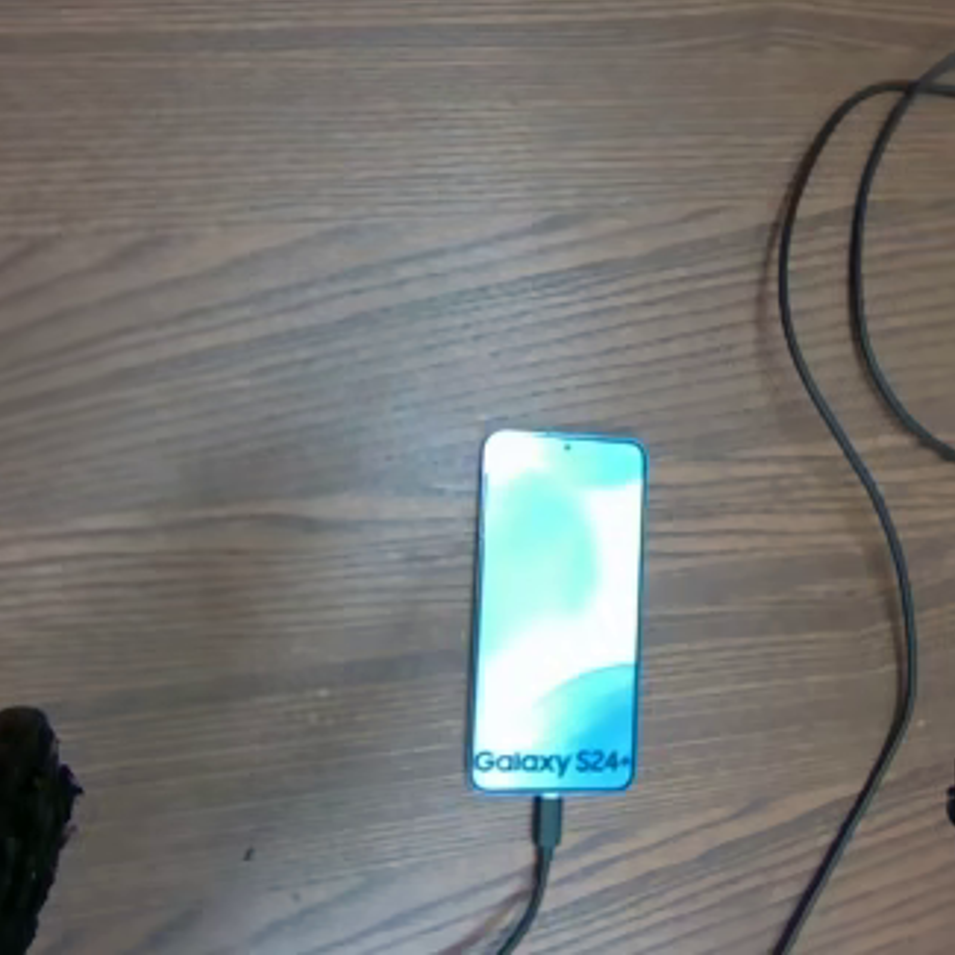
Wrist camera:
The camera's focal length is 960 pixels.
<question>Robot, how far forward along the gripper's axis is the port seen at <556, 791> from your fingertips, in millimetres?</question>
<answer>around 237 mm</answer>
